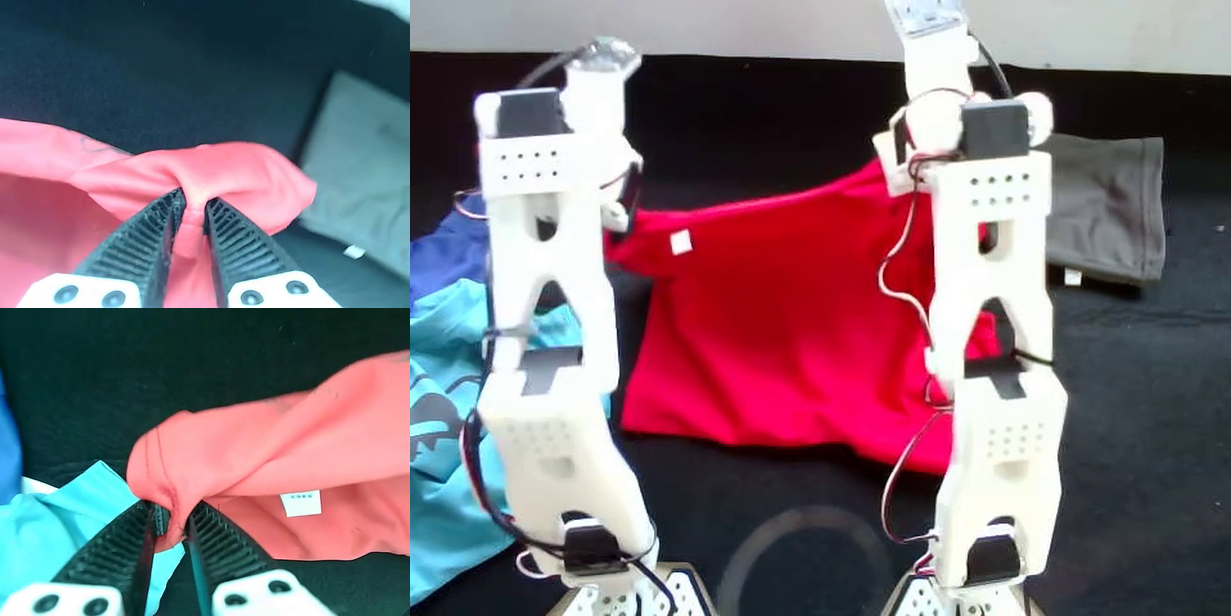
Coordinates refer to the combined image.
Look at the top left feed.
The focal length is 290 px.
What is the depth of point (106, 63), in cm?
28.8
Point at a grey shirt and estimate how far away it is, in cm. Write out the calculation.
Location: (365, 174)
Edge pixels: (353, 76), (353, 257)
Span in pixels = 257 - 76 = 181 px
Actual span: about 18.1 cm
Depth = focal length * actual span / span in pixels = 290 * 18.1 / 181 = 29.0 cm
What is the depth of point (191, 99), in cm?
29.1
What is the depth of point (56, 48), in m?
0.286
